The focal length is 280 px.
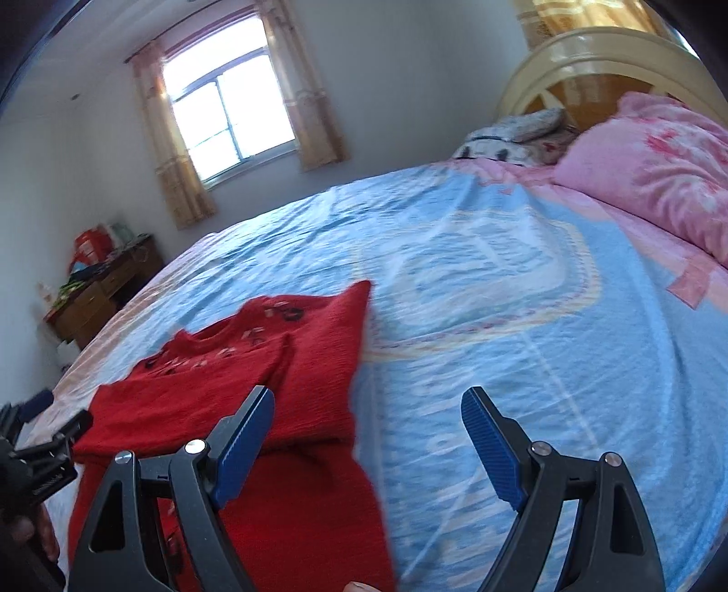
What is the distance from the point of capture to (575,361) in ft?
0.502

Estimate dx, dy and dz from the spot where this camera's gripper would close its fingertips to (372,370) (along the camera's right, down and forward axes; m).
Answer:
(0.005, 0.008, 0.088)

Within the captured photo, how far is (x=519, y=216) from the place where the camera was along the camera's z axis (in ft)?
1.204

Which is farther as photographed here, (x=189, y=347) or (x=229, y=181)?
(x=229, y=181)

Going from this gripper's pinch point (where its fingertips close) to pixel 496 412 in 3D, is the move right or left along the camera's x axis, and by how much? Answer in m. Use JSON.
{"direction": "right", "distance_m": 0.045}

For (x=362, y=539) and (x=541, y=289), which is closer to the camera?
(x=362, y=539)

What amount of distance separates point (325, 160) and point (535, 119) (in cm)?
141.9

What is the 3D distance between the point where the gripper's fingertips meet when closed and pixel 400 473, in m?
0.056

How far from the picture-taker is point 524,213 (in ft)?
1.210

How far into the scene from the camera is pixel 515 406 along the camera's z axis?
0.483 ft

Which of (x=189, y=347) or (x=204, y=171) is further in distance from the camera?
(x=204, y=171)

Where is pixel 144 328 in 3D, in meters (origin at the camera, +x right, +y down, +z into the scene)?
(-0.481, 0.031, 0.469)

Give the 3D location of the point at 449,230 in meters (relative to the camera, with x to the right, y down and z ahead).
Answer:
(0.127, -0.126, 0.396)

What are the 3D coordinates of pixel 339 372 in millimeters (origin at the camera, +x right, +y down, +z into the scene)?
(-17, 38, 181)

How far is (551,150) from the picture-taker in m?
0.711

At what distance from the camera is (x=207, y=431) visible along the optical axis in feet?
0.572

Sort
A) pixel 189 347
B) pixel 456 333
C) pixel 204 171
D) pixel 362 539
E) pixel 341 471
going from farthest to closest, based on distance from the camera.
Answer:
pixel 204 171, pixel 189 347, pixel 456 333, pixel 341 471, pixel 362 539

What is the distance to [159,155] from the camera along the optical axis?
152.3cm

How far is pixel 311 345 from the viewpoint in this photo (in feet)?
0.695

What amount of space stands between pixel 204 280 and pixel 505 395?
0.650m

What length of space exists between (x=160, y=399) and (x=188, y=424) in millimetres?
85

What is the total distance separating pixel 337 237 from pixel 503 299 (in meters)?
0.353

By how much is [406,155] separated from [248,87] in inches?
55.57

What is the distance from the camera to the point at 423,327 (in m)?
0.244

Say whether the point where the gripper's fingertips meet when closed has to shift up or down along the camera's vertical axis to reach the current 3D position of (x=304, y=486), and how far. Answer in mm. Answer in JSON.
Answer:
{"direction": "down", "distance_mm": 61}

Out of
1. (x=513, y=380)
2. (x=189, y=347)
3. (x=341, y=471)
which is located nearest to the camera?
(x=341, y=471)

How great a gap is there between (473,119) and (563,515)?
217.1 centimetres
